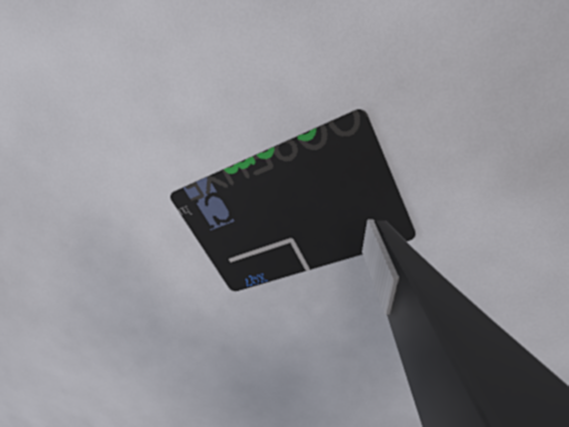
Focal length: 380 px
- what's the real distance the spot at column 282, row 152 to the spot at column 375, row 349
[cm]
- 10.2 centimeters
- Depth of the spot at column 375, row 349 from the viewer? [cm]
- 17.5 centimeters
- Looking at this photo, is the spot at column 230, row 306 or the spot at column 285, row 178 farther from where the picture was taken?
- The spot at column 230, row 306
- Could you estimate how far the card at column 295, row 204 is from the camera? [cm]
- 14.7 centimeters
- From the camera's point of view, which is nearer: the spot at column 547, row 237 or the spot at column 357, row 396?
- The spot at column 547, row 237
